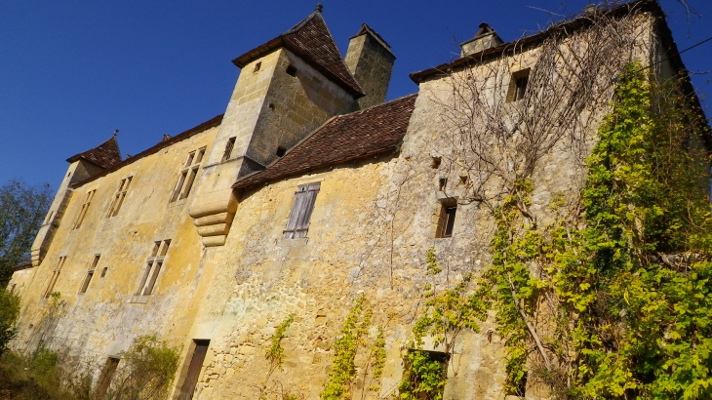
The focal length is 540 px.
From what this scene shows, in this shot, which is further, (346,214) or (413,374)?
(346,214)

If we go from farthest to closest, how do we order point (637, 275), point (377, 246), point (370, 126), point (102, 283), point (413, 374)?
point (102, 283) → point (370, 126) → point (377, 246) → point (413, 374) → point (637, 275)

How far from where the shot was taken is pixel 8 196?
32906 millimetres

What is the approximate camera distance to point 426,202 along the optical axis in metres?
7.97

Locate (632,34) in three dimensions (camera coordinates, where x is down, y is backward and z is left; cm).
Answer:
(-222, -724, -372)

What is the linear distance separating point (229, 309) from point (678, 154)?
7501mm

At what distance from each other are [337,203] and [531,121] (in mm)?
3459

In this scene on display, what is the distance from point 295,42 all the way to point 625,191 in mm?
8962

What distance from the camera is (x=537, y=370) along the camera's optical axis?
229 inches

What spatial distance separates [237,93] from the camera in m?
13.3

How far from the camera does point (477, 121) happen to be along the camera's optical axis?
8.19 meters

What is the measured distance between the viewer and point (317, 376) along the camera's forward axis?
7.88 m

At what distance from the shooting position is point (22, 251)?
3167cm

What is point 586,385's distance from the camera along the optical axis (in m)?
5.37

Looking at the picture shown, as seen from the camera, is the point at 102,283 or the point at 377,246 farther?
the point at 102,283

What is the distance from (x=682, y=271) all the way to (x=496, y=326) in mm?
2045

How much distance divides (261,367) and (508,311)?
428 centimetres

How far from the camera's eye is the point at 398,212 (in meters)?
8.22

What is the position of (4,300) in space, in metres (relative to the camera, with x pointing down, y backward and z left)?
(3.65, -19.44, 12.71)

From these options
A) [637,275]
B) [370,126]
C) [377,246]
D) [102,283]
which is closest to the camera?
[637,275]

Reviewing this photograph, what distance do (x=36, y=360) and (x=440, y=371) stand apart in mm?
12979

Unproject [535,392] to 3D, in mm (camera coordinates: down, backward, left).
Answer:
(2069, -5777, -1933)

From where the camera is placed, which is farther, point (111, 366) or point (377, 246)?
point (111, 366)
